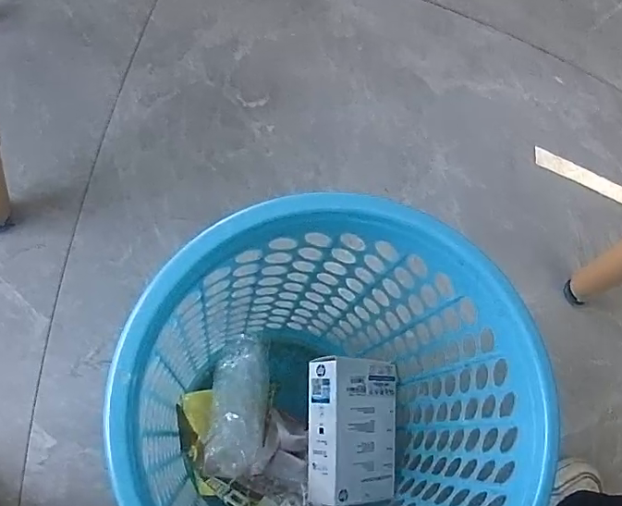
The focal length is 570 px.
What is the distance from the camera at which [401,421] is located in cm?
41.9

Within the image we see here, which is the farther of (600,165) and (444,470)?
(600,165)

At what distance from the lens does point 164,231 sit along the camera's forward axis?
524 millimetres

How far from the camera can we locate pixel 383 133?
615mm

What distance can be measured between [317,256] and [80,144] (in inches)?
12.47

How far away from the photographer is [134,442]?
250mm

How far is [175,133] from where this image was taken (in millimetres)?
559

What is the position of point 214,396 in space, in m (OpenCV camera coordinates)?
(-0.073, 0.107, 0.417)

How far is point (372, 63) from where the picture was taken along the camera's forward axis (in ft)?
2.116

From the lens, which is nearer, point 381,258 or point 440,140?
point 381,258

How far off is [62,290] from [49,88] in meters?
0.227

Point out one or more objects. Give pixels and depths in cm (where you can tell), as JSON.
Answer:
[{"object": "round blue perforated plastic basket", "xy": [509, 378], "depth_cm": 31.2}, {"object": "crumpled clear plastic bottle", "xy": [238, 406]}, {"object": "grey tiled floor", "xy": [287, 64], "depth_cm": 61.7}, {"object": "white printed cardboard box", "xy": [352, 429], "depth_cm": 37.2}]

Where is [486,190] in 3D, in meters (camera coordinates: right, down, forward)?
(0.196, -0.077, 0.625)

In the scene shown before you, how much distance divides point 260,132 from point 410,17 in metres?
0.277

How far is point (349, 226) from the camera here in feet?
1.054

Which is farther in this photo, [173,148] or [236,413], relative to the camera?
[173,148]

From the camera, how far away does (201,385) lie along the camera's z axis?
0.451 meters

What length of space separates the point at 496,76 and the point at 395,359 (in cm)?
44.7
